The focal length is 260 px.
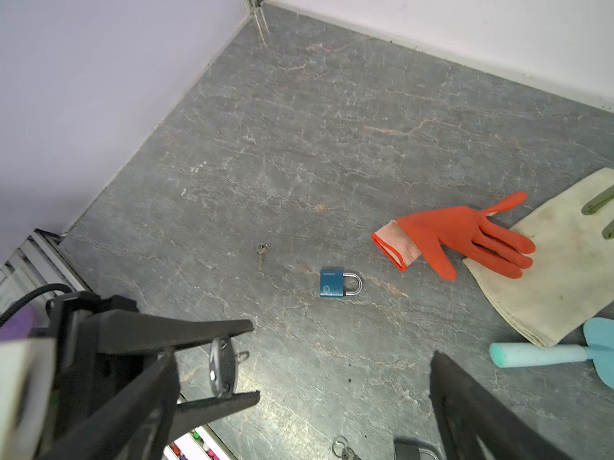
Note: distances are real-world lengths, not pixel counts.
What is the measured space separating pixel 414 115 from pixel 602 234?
30.2 cm

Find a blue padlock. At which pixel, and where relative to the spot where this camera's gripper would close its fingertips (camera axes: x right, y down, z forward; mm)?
(340,284), offset (51, 27, 287)

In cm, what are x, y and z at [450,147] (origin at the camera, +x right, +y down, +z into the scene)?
(24.0, -13.0, 43.2)

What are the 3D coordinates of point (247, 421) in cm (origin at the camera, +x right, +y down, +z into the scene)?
(-8.3, 24.8, 36.4)

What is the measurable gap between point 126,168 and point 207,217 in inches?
9.47

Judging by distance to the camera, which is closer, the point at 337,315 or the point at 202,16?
the point at 337,315

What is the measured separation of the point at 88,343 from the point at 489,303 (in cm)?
42.6

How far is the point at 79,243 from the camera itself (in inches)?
20.04

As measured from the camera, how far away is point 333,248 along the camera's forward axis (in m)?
0.415

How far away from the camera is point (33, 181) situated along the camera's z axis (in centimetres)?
46.2

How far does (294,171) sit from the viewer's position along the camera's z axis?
470 millimetres

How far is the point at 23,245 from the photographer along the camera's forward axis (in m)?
0.524

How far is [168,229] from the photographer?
1.579 ft

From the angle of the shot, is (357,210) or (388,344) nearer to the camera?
(388,344)

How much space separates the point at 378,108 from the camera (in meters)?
0.479

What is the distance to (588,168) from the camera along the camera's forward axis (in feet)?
1.264

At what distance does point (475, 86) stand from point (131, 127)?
687mm

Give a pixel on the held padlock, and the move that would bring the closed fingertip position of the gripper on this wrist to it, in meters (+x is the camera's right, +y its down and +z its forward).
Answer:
[221, 370], offset (-0.047, 0.028, 0.055)

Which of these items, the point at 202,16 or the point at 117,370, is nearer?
the point at 117,370

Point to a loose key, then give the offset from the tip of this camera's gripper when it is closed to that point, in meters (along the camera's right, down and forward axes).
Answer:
[261, 255], offset (-0.073, -0.008, 0.336)
